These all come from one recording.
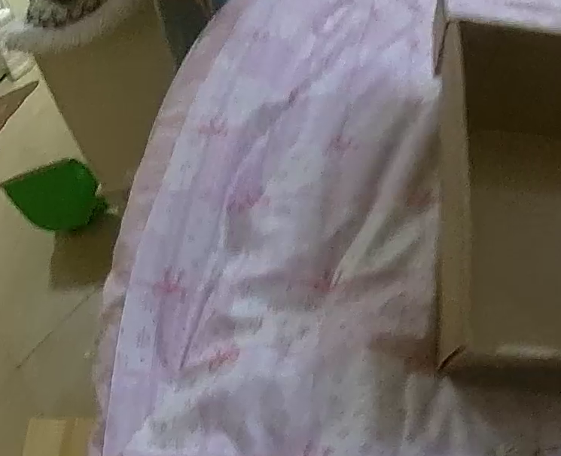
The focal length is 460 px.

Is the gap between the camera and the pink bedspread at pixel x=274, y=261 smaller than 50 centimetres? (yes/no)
Yes.

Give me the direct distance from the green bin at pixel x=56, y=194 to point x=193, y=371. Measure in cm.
roughly 91.7 centimetres

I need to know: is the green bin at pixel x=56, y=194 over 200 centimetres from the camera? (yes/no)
No.

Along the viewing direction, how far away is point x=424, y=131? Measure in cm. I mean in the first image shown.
37.7 centimetres.

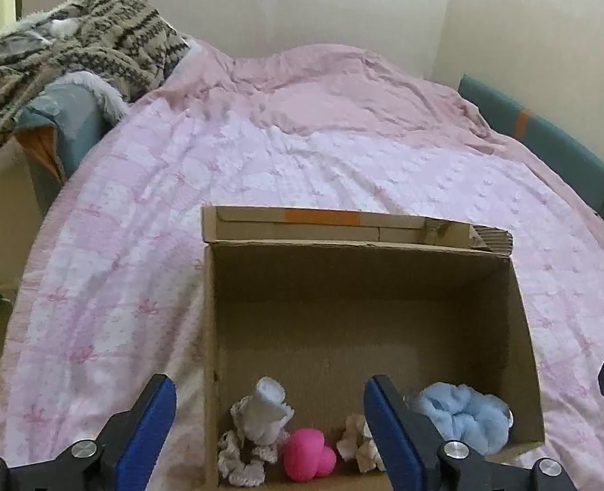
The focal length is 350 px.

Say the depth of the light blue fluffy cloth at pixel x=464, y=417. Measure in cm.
The light blue fluffy cloth at pixel x=464, y=417 sits about 26.2 centimetres away.

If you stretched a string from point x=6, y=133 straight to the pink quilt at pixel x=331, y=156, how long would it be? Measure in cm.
Looks like 68.7 centimetres.

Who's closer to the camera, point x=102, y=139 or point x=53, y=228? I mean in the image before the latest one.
It's point x=102, y=139.

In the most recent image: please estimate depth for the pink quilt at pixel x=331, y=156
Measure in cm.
The pink quilt at pixel x=331, y=156 sits about 77.1 centimetres away.

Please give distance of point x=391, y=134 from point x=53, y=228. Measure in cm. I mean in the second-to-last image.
101.2 centimetres or so.

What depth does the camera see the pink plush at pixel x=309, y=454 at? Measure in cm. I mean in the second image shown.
Roughly 23.8 centimetres.

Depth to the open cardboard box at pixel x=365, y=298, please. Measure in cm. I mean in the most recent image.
The depth is 35.9 centimetres.

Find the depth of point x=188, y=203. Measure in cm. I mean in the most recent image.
51.5 centimetres.

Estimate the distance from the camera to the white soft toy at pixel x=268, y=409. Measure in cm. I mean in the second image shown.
Estimated at 23.5 centimetres.

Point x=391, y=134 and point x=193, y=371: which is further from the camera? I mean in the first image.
I'd go with point x=391, y=134.

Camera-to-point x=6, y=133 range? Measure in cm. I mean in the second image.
The depth is 46.3 centimetres.

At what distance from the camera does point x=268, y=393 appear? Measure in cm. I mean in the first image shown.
The camera is 23.6 centimetres from point x=268, y=393.

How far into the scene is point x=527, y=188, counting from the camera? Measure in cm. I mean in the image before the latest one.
Maybe 28.4 centimetres.

